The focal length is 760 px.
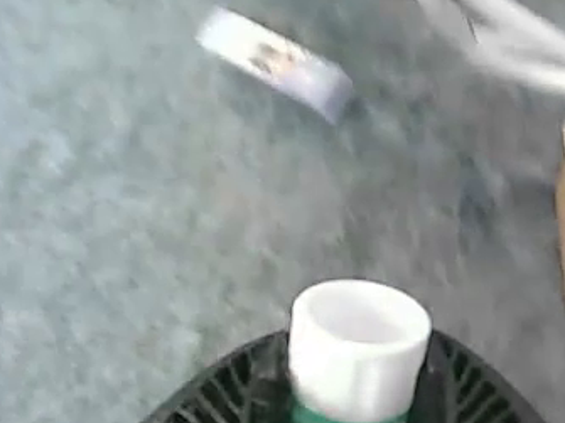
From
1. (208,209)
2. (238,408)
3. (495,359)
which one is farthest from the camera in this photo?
(208,209)

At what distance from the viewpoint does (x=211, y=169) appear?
1.006ft

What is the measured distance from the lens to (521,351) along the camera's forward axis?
0.768 ft

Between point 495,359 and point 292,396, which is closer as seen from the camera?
point 292,396

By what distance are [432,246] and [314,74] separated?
8.0cm

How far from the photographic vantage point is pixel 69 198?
33.0 centimetres

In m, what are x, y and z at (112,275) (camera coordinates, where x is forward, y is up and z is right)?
(0.309, -0.025, -0.065)

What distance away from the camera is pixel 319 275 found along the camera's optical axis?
0.894 ft

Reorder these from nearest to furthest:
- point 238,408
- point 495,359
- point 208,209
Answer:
point 238,408, point 495,359, point 208,209

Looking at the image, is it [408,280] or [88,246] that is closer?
[408,280]

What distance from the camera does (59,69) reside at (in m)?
0.357

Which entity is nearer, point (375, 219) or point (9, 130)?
point (375, 219)

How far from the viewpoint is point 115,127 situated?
0.334 metres

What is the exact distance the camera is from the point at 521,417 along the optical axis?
10.7 centimetres

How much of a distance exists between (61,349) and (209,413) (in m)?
0.210

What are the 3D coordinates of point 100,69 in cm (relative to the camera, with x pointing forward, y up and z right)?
(34.7, 6.1, -7.7)

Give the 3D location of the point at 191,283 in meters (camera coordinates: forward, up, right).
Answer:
(0.293, -0.027, -0.034)

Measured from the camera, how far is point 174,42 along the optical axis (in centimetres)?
33.6

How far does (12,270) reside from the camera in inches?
12.96

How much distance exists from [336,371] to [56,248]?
0.229 meters

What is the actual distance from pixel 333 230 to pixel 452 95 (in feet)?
0.217

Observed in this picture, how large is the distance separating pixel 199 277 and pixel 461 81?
0.122 m

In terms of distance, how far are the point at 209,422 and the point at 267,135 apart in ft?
0.652
